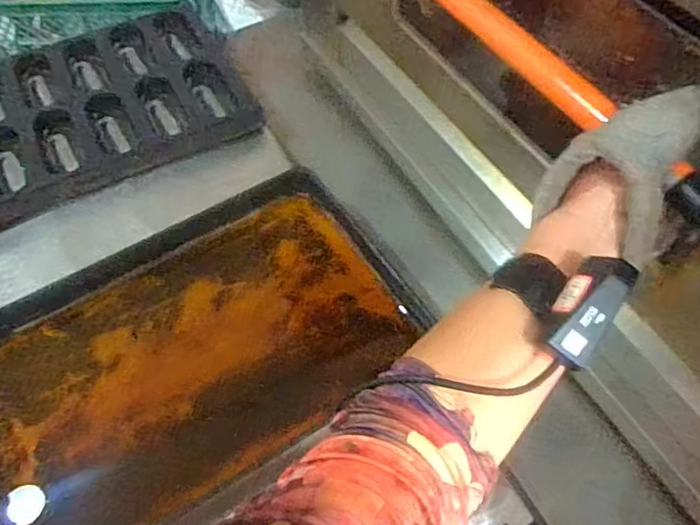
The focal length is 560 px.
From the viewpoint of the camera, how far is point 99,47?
3.891ft

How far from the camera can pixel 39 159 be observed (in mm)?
1055

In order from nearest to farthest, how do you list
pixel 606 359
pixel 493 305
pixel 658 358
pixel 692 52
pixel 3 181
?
1. pixel 493 305
2. pixel 692 52
3. pixel 658 358
4. pixel 606 359
5. pixel 3 181

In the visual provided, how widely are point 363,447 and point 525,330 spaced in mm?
133

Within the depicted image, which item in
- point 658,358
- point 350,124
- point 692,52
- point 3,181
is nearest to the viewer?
point 692,52

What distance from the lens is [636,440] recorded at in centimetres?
70.5

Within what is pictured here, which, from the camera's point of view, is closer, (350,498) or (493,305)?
(350,498)

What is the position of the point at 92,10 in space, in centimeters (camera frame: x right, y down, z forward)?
(-64.2, -62.3, 146.0)

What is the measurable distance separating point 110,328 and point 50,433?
0.17m

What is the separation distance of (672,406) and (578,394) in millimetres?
117

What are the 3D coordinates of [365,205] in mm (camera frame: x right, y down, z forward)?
(32, -115, 1178)

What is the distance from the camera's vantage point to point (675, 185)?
41.2 cm

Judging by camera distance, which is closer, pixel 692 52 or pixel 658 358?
pixel 692 52

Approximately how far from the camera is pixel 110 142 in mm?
1066

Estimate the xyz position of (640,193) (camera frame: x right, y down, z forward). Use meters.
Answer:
(0.192, -0.044, 0.370)

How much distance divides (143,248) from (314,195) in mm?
285

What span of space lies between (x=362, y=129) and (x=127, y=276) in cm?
55.6

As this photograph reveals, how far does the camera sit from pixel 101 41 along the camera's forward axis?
1185 mm

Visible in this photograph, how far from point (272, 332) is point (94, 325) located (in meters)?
0.27

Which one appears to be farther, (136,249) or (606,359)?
(136,249)

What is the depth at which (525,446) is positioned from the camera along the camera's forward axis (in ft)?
2.49

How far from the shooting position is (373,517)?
26.6cm

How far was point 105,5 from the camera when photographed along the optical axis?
4.797 ft
